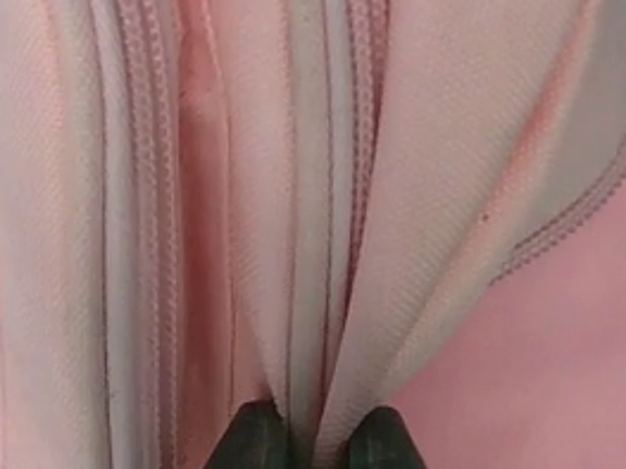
<question>What's the camera's distance to the spot at pixel (229, 139)?</question>
<answer>Approximately 14.0 centimeters.</answer>
<question>Say how far the spot at pixel (1, 424) is from the spot at pixel (20, 451).</question>
<answer>Approximately 0.5 centimeters.</answer>
<question>What's the range from the camera to the spot at pixel (20, 451)?</question>
<answer>Approximately 15.2 centimeters.</answer>
<question>what is distance of the spot at pixel (158, 24) to the camera</question>
<answer>Approximately 14.0 centimeters.</answer>
<question>Please determine how far apart the spot at pixel (158, 24) and the spot at pixel (172, 189) are.</question>
<answer>Approximately 2.2 centimeters.</answer>
<question>Is the spot at pixel (172, 189) less than 30 centimeters from the camera?</question>
<answer>Yes.</answer>
<question>How much distance separates the camera from the spot at pixel (1, 424)?</question>
<answer>Approximately 15.4 centimeters.</answer>
<question>Depth to the spot at pixel (236, 258), please.</question>
<answer>Approximately 13.7 centimeters.</answer>
